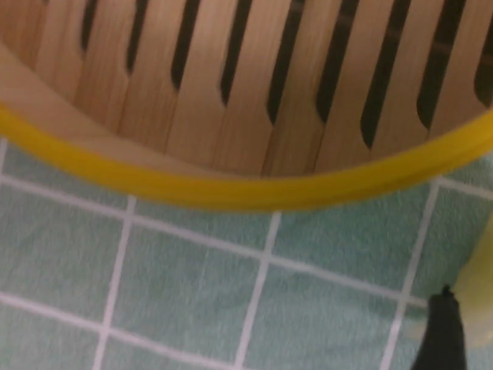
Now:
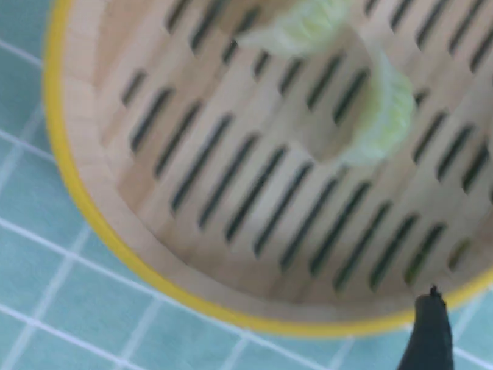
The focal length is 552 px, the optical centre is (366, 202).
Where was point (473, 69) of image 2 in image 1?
out of view
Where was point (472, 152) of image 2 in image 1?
out of view
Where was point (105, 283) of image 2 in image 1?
[54, 213]
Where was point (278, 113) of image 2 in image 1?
out of view
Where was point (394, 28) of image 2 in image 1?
out of view
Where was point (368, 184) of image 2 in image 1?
out of view
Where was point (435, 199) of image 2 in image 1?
out of view
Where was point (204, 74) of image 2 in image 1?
out of view
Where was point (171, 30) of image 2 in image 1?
out of view
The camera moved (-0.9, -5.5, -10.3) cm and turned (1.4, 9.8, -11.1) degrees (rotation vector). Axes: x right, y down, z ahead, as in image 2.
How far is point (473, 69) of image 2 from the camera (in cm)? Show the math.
Match in image 1: out of view, so can't triangulate
Depth by eye ≈ 24.9 cm
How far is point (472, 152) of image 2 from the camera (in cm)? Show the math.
Match in image 1: out of view, so can't triangulate
Depth by eye ≈ 24.6 cm
